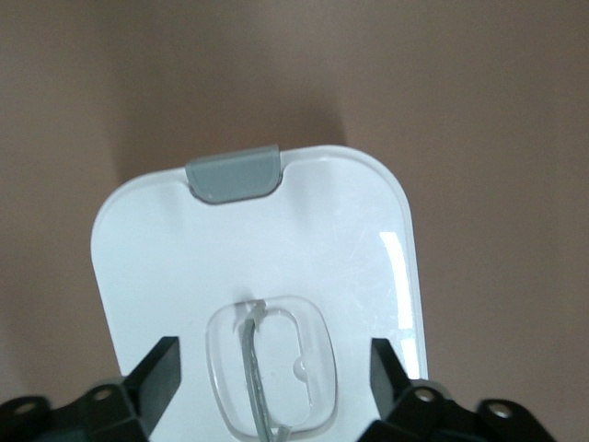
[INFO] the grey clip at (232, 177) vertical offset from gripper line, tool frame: up by 87 millimetres
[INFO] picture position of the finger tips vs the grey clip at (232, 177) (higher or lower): lower
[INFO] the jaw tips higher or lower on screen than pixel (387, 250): lower
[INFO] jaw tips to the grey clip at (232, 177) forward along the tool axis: 82 millimetres
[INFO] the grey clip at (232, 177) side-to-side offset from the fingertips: left by 33 millimetres
